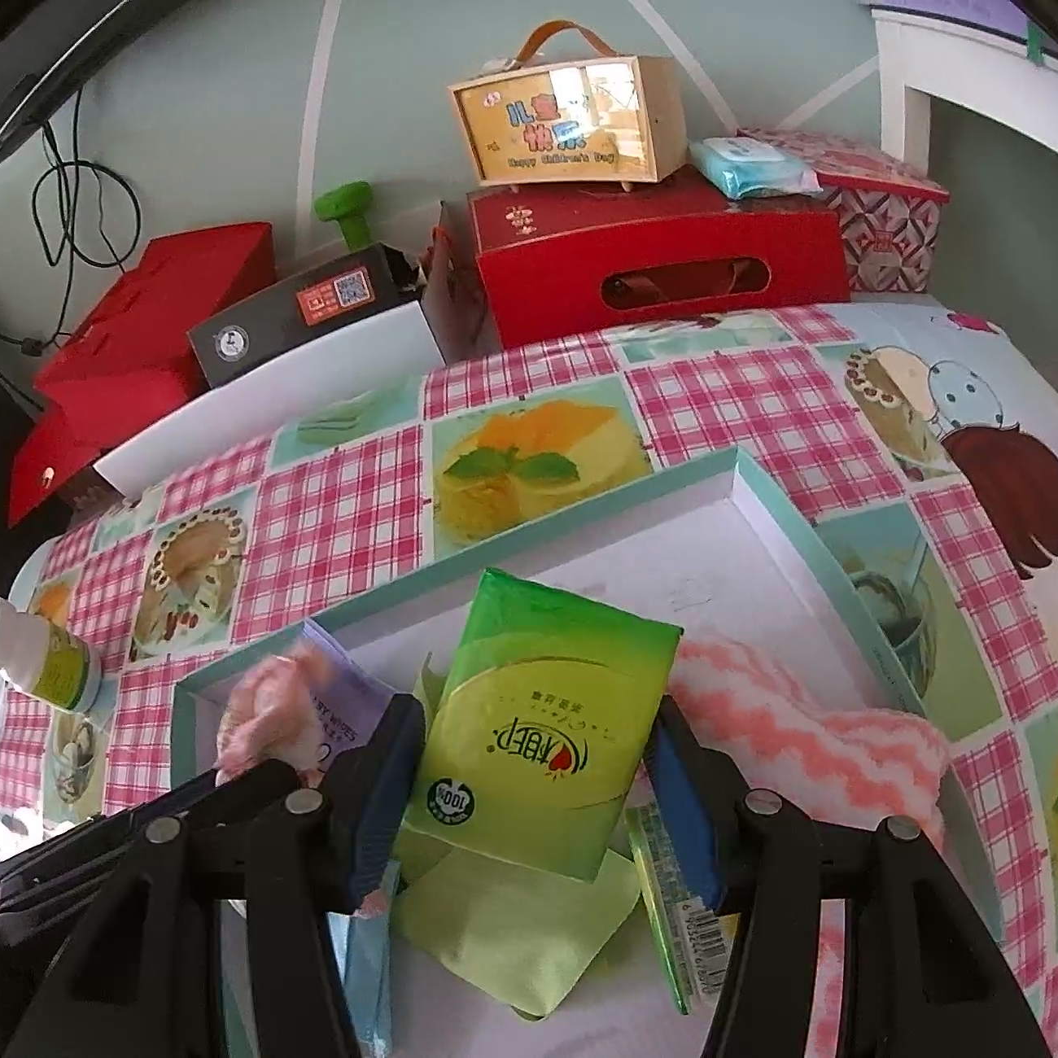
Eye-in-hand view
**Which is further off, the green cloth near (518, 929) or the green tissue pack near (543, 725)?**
the green cloth

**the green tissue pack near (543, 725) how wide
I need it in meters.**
0.043 m

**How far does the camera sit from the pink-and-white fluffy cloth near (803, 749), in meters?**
0.096 m

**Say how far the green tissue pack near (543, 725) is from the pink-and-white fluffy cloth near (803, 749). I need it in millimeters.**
60 mm

